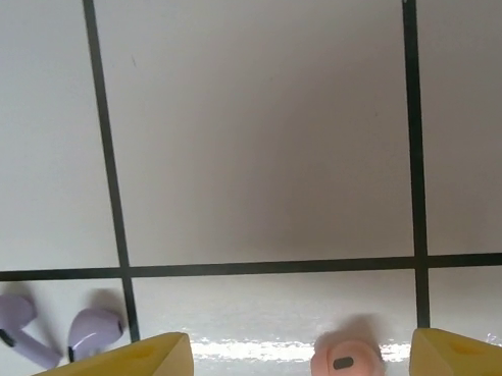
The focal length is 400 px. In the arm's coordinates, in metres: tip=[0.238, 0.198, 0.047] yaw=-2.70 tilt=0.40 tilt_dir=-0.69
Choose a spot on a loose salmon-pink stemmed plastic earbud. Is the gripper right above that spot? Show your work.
Loose salmon-pink stemmed plastic earbud: pixel (348, 374)
Going straight down, the gripper lands at: (320, 296)
Gap right in the picture ≈ 0.009 m
Gap up in the picture ≈ -0.024 m
Picture right, in the arm's axes = (cos(yaw), sin(yaw)) = (cos(-2.70), sin(-2.70)) = (-0.904, -0.427)
Picture up, in the arm's axes = (-sin(yaw), cos(yaw)) = (0.427, -0.904)
Move = gap right × picture right + gap up × picture up = 0.009 × (-0.904, -0.427) + (-0.024) × (0.427, -0.904) = (-0.018, 0.018) m
Target = tip + move = (0.238, 0.198) + (-0.018, 0.018) = (0.220, 0.216) m
Distance to move = √((-0.018)² + 0.018²) = 0.025 m
Lined up (within 0.02 m)? 0.025 ≥ 0.02, so no
